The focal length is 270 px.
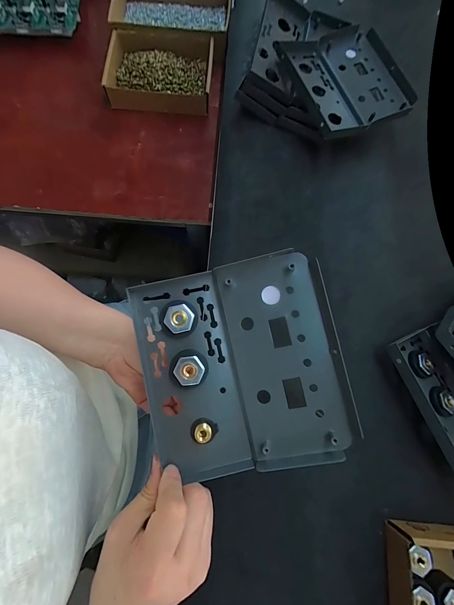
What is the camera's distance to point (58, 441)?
0.632ft

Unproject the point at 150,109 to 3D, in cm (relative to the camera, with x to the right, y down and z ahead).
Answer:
(-13.2, -33.5, 46.5)

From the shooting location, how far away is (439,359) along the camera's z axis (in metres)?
0.32

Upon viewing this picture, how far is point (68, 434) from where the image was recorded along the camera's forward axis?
0.661 ft

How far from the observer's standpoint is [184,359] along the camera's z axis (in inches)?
8.50

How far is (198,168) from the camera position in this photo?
0.45 metres

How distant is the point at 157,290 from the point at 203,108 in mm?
402

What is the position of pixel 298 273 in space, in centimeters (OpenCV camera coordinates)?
(5.7, -2.3, 21.5)

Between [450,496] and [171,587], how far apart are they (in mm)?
303

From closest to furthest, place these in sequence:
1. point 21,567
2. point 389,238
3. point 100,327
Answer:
1. point 21,567
2. point 100,327
3. point 389,238

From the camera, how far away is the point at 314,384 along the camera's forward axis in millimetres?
208

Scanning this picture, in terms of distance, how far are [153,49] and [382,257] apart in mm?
527

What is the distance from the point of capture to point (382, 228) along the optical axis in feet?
1.21

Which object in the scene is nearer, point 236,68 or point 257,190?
point 257,190

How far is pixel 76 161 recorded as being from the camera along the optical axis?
453 mm

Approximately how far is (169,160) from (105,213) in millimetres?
140

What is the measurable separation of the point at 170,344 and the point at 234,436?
0.303 ft

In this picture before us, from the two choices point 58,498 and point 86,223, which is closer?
point 58,498

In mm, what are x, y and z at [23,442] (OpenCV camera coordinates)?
(-132, 91, 174)

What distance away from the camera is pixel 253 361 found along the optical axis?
0.22m

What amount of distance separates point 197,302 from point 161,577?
0.18 m

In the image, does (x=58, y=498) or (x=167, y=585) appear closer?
(x=167, y=585)

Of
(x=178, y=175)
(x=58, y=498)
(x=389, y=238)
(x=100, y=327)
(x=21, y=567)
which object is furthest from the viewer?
(x=178, y=175)
